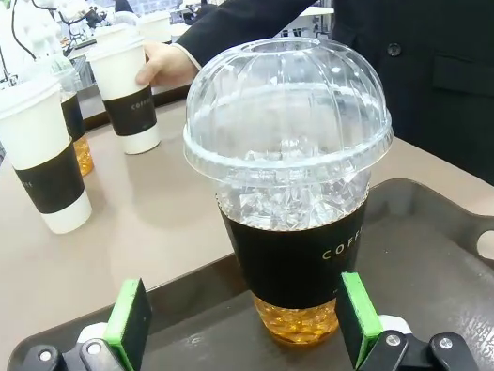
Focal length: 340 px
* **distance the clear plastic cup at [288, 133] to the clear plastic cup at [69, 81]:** 39.9 centimeters.
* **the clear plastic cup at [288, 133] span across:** 7.9 centimeters.
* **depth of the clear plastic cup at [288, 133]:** 11.8 centimeters.
